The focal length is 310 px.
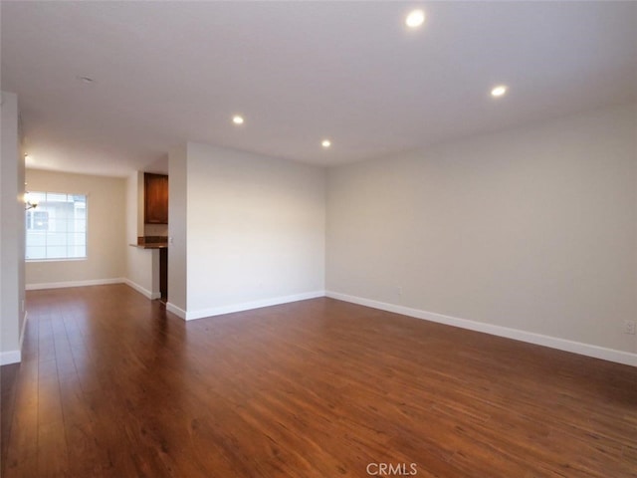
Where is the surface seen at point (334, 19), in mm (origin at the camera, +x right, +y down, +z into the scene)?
(97, -1298, 1860)

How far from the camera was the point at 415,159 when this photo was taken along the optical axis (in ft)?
15.5

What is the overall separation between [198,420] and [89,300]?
4.96 m

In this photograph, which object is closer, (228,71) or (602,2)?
(602,2)

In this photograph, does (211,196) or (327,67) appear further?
(211,196)

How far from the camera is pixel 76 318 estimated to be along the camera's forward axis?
4.56 m

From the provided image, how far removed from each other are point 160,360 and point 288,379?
1.32 metres

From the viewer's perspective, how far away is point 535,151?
3.57m

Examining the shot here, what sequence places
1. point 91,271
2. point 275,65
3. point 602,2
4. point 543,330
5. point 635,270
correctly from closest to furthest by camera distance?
point 602,2, point 275,65, point 635,270, point 543,330, point 91,271

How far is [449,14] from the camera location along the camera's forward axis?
1.82 metres

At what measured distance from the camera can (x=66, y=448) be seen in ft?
5.95

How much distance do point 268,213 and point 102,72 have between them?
3124mm

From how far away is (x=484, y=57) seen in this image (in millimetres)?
2256

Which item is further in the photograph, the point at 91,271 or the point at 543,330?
the point at 91,271

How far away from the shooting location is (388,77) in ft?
8.34

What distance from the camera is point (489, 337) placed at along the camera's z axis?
382 centimetres

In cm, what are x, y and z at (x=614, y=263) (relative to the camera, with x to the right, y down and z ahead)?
(292, 24, 310)

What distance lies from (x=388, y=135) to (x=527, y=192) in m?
1.76

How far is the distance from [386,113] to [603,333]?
3130 millimetres

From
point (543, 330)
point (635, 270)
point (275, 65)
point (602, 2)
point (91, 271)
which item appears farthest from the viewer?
point (91, 271)

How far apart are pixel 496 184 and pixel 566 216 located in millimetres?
824

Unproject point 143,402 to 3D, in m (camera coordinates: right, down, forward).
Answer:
(-1.28, 1.20, 2.30)

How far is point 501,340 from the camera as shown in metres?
3.72
